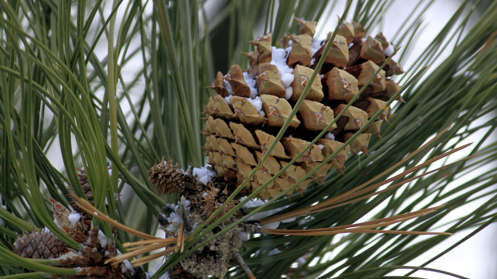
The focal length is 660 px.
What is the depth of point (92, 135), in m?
0.24
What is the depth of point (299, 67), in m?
0.28
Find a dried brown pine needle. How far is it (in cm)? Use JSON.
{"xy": [366, 189], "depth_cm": 27.6}
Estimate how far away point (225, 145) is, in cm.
27.5
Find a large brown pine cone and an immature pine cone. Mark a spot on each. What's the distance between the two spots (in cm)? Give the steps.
Large brown pine cone: at (278, 96), depth ≈ 27.5 cm
Immature pine cone: at (39, 245), depth ≈ 26.3 cm
Offset across the image ≈ 11.3 cm
Depth offset = 27.5 − 26.3 = 1.2 cm
Straight-line distance = √(offset across the image² + depth offset²) = √(11.3² + 1.2²) = 11.4 cm
